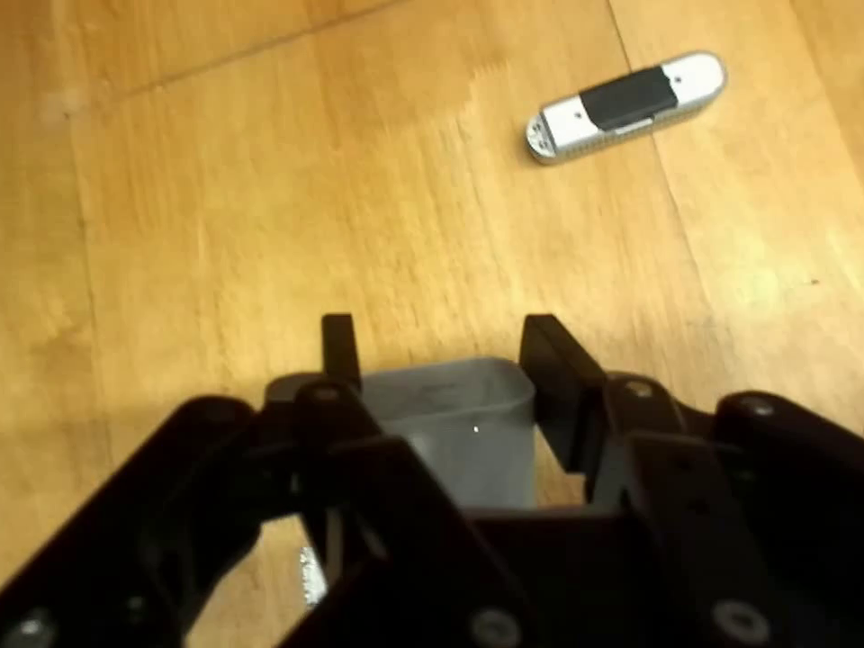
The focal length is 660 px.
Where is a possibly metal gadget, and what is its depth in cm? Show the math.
Position in the image: (645, 100)
Edges: (616, 78), (636, 134)
Span in pixels = √((636 - 616)² + (134 - 78)²) = 59 px
Actual span ≈ 2.8 cm
Depth = focal length × actual span / span in pixels = 660 × 2.8 / 59 = 31.3 cm
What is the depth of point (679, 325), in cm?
31.1
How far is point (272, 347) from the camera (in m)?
0.351
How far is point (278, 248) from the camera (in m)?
0.362
